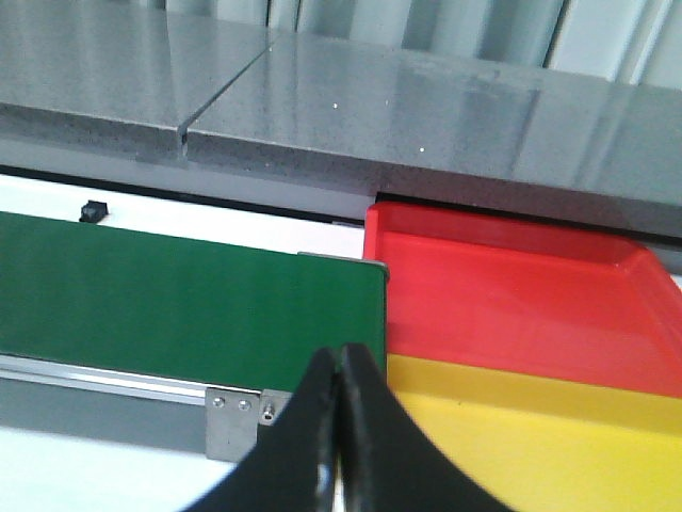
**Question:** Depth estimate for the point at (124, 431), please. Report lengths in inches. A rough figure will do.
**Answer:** 14 in

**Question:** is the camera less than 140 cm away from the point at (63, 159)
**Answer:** Yes

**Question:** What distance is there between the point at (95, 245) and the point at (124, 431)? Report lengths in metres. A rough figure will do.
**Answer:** 0.15 m

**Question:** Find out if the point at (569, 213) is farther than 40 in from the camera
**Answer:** No

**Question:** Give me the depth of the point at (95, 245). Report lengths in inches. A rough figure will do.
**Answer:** 16 in

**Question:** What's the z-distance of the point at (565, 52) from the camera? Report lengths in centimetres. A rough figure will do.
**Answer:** 111 cm

